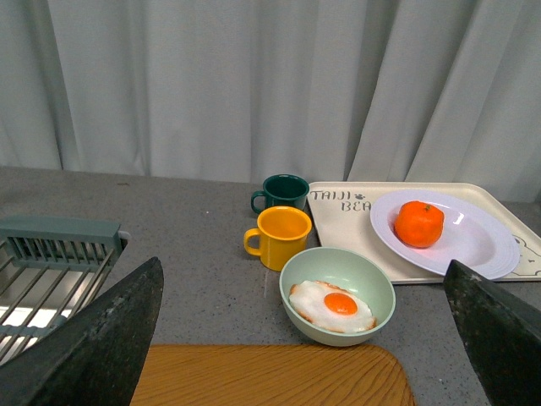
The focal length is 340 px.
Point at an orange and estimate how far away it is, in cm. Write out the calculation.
Location: (419, 220)
Edge pixels: (411, 245), (427, 204)
Apparent size = sqrt((427 - 411)^2 + (245 - 204)^2) = 44 px
Physical size: about 7.1 cm
Distance = focal length * physical size / apparent size = 340 * 7.1 / 44 = 54.9 cm
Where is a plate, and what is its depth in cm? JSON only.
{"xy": [474, 238], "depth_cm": 58.0}
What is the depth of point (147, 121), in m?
0.644
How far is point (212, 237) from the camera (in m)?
0.553
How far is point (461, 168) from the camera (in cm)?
67.8
